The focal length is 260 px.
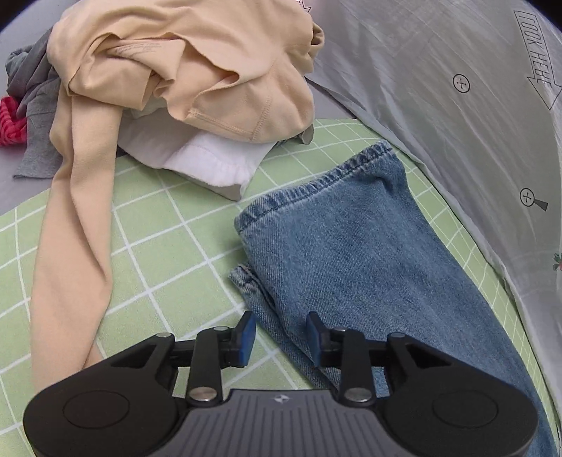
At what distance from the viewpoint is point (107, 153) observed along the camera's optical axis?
0.493 ft

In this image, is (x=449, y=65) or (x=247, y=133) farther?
(x=449, y=65)

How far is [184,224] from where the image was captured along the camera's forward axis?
0.614 feet

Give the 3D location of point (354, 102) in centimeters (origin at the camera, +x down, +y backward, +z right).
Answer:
(-26.8, -39.0, 13.0)

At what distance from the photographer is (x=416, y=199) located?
12.29 inches

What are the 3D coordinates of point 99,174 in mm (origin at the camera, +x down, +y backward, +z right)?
(-58, -149, -129)

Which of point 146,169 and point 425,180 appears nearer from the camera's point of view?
point 146,169

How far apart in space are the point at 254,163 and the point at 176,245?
0.106 m

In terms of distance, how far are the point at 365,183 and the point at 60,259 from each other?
0.814 ft

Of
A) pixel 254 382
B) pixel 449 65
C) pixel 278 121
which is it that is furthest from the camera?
pixel 449 65

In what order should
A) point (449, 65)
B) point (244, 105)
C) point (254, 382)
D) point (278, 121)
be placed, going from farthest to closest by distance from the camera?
point (449, 65), point (278, 121), point (244, 105), point (254, 382)

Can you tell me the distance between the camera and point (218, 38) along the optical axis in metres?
0.172

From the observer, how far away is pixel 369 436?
0.147ft

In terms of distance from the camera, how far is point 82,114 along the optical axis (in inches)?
5.04

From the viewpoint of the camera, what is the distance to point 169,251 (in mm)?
172

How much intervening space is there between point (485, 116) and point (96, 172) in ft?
1.488

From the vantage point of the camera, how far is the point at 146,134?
0.189 metres

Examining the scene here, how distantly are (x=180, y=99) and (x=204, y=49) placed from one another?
5.7 centimetres

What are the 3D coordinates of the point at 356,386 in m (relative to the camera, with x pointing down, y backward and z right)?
(0.036, -0.064, 0.021)

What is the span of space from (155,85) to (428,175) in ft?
1.220

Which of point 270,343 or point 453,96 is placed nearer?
point 270,343

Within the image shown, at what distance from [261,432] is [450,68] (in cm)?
44.9

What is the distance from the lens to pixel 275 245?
0.167 metres
